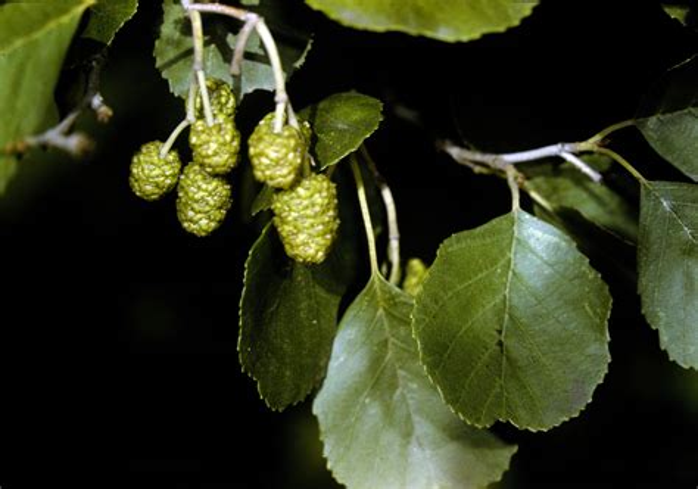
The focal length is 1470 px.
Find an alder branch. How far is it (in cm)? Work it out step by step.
Pixel: (520, 156)
Endpoints: (436, 145), (601, 176)
Span in the image = sqrt((601 - 436)**2 + (176 - 145)**2) = 168 px
Actual span ~ 4.4 cm
Distance from the camera = focal length * actual span / span in the image = 1470 * 4.4 / 168 = 38.5 cm
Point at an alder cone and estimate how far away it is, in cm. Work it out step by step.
Pixel: (307, 218)
Endpoints: (304, 262), (311, 176)
Span in the image = sqrt((311 - 304)**2 + (262 - 176)**2) = 86 px
Actual span ~ 2.0 cm
Distance from the camera = focal length * actual span / span in the image = 1470 * 2.0 / 86 = 34.2 cm
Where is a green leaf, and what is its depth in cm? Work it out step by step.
Pixel: (513, 324)
Endpoints: (491, 223), (538, 429)
Span in the image = sqrt((538 - 491)**2 + (429 - 223)**2) = 211 px
Actual span ~ 5.3 cm
Distance from the camera = focal length * actual span / span in the image = 1470 * 5.3 / 211 = 36.9 cm
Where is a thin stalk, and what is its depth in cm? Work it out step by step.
Pixel: (365, 215)
Endpoints: (352, 155), (377, 273)
Span in the image = sqrt((377 - 352)**2 + (273 - 155)**2) = 121 px
Actual span ~ 3.1 cm
Distance from the camera = focal length * actual span / span in the image = 1470 * 3.1 / 121 = 37.7 cm
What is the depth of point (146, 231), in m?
0.467
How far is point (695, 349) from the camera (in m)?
0.363
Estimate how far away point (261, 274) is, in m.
0.358
